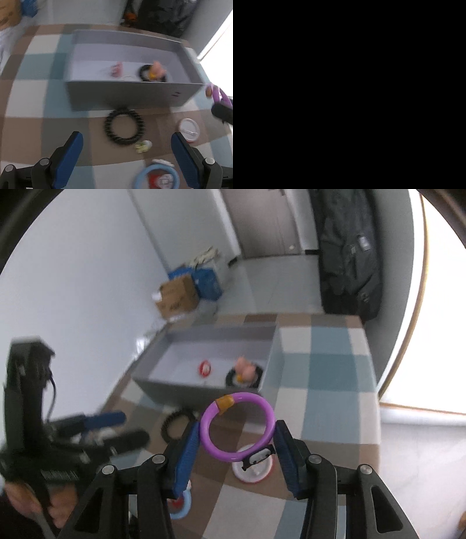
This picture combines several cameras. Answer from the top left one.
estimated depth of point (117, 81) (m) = 0.133
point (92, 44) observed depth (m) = 0.198
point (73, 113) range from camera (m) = 0.171
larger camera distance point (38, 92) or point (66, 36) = point (66, 36)
